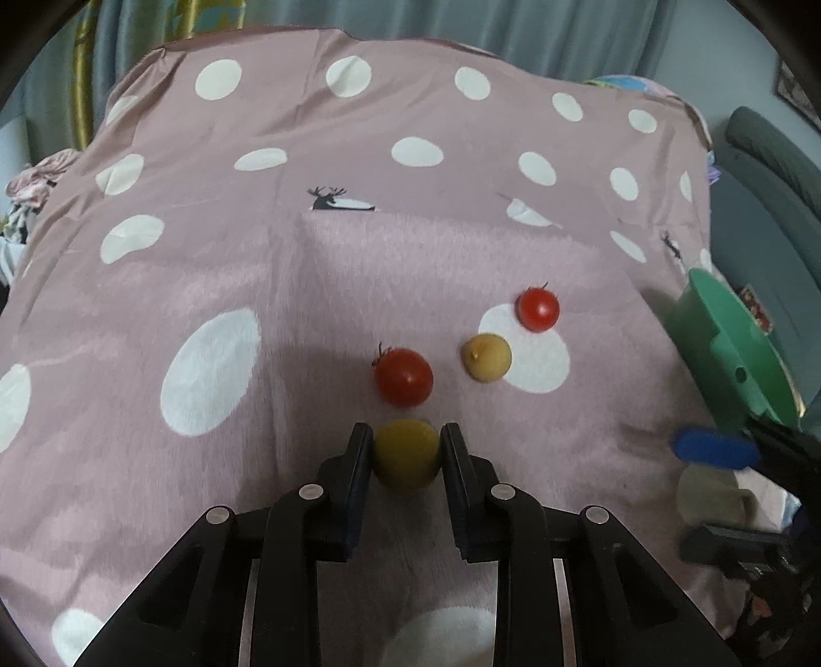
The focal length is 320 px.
Operator: Does the yellow tomato @ (485, 358) stretch wider than 5 centimetres?
Robot: no
Operator: Does the red tomato @ (403, 377) stretch wider than 1 centimetre?
Robot: yes
Operator: What depth would a depth sensor at the camera report for the pink spotted cloth in cm?
Robot: 16.7 centimetres
Operator: Between the red tomato @ (403, 377) and the yellow-green cherry tomato @ (405, 454), which is further from where the shot was taken?
Robot: the red tomato
Operator: Where along the depth axis is the yellow tomato @ (485, 358), counting from the camera in cm?
Robot: 16.4 centimetres
